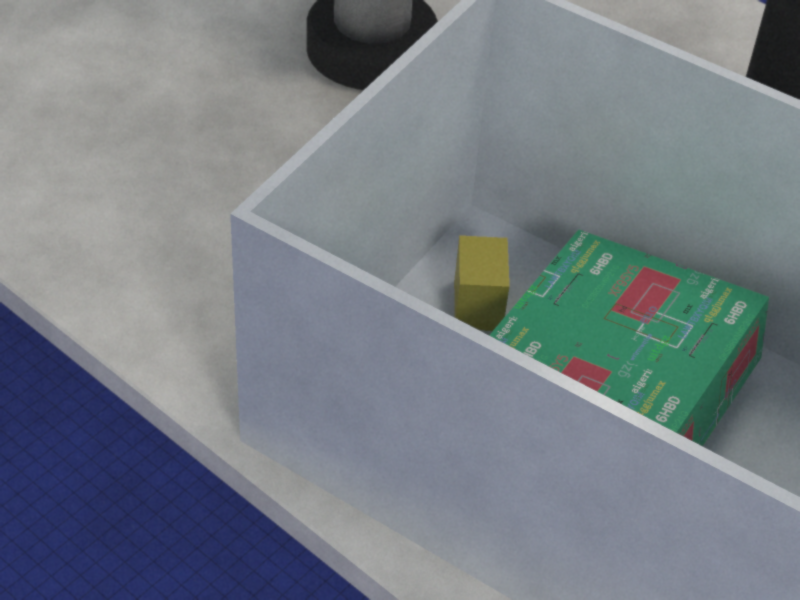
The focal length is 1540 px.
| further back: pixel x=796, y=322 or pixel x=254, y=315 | pixel x=796, y=322 |
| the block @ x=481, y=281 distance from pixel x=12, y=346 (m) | 1.00 |
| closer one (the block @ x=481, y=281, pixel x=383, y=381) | pixel x=383, y=381 |
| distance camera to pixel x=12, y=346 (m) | 1.94 |
